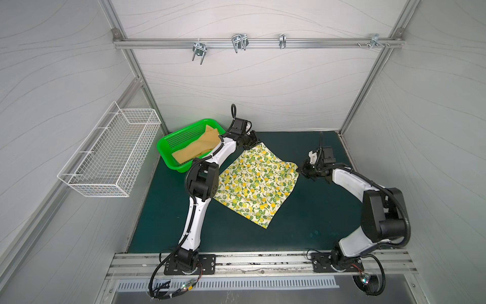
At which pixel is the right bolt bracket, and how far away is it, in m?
(374, 40), 0.786 m
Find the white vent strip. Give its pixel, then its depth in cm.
(123, 285), 70.8 cm
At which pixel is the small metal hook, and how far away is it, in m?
(282, 43), 0.800 m
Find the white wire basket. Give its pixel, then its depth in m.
(111, 159), 0.702 m
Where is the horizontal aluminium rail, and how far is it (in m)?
(252, 43), 0.819 m
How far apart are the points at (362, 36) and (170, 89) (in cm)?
97.4
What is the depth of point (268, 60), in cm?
90.5
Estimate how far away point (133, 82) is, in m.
0.913
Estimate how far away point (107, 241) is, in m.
0.736
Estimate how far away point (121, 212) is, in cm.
82.1
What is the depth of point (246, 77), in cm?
96.0
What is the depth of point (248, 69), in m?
0.933
